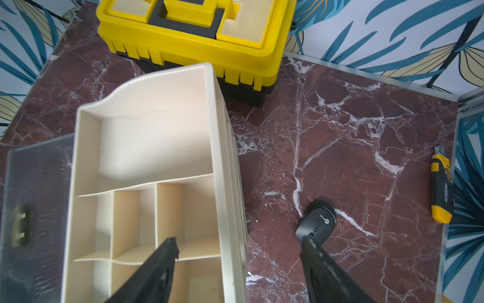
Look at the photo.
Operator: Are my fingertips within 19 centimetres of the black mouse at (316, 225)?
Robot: no
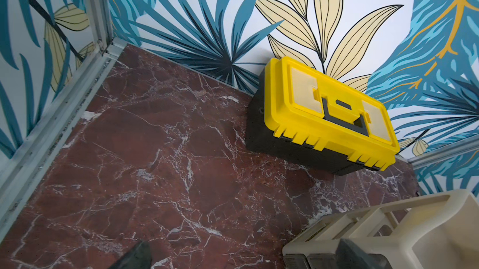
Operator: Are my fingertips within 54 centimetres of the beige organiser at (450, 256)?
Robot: yes
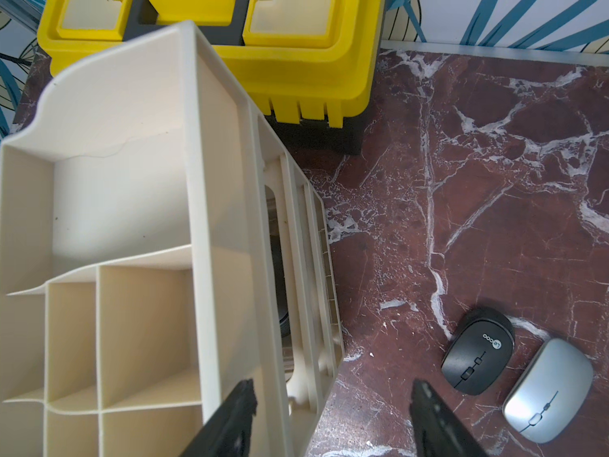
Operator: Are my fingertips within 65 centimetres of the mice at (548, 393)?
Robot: yes
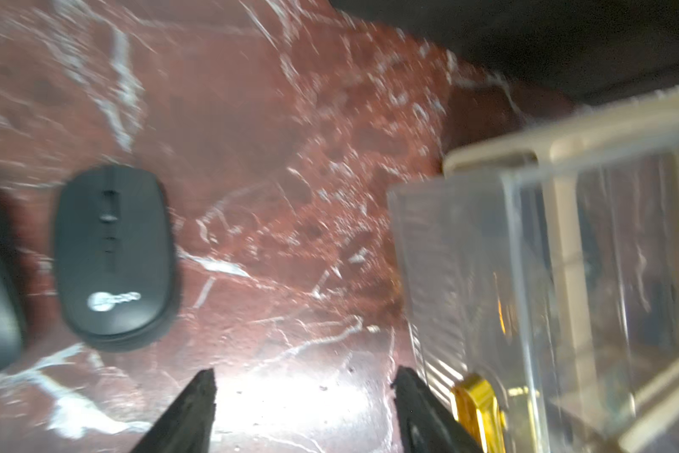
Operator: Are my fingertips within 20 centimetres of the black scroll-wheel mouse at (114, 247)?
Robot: yes
